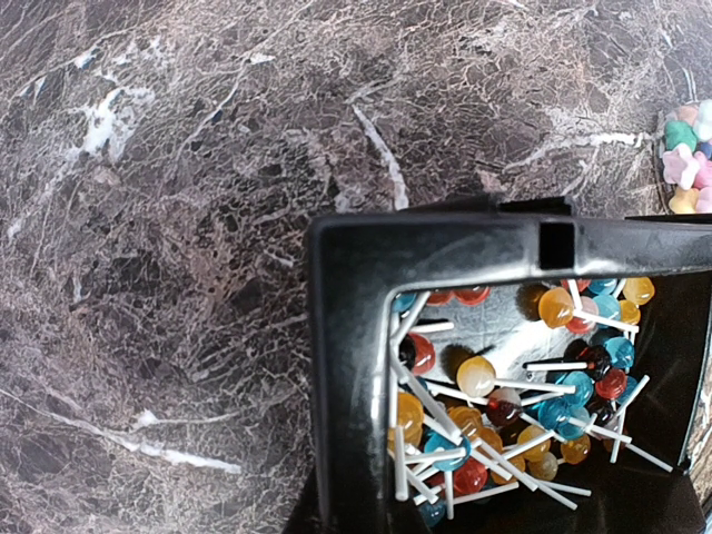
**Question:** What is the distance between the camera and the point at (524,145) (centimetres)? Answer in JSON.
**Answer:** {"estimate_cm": 14.3}

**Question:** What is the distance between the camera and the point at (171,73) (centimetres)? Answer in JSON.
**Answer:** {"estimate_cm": 12.0}

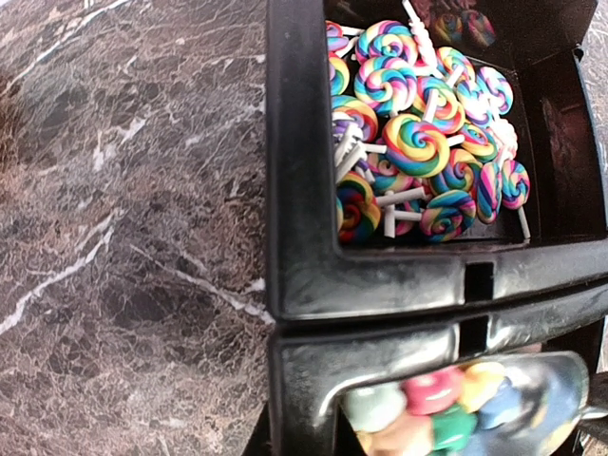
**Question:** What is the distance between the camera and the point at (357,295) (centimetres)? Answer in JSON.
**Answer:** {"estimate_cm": 4.5}

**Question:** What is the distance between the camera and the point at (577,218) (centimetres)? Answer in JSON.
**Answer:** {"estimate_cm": 12.6}

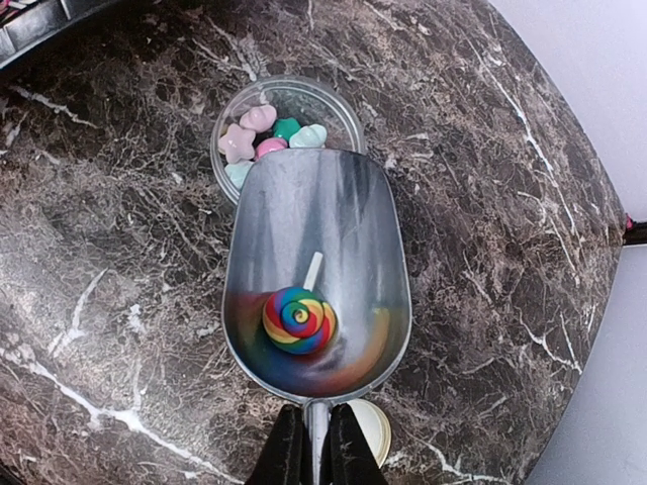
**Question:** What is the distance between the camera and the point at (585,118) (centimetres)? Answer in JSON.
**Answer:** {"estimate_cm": 39.5}

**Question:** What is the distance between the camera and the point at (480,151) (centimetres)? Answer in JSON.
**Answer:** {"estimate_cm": 30.1}

